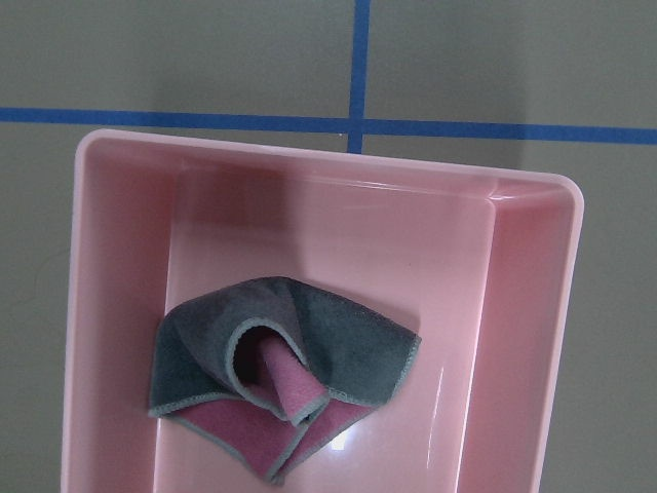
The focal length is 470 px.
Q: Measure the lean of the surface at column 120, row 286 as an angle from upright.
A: About 3°
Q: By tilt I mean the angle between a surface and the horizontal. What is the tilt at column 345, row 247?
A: About 1°
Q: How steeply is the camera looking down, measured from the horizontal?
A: About 83°
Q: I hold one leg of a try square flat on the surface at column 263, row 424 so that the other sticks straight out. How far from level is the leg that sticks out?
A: About 63°
